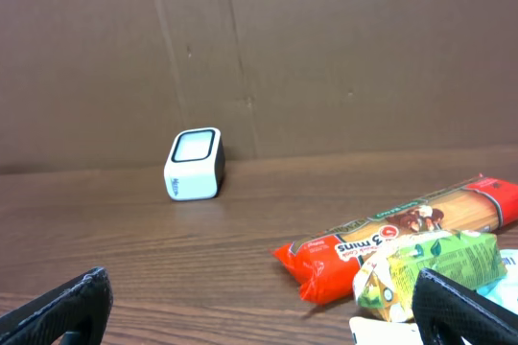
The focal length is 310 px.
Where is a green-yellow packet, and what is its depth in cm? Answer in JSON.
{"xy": [459, 253], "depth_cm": 27.0}
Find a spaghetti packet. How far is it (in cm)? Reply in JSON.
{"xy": [482, 202], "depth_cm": 35.2}
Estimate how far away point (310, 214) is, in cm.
45.3
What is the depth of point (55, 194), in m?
0.658
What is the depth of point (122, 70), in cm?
64.7
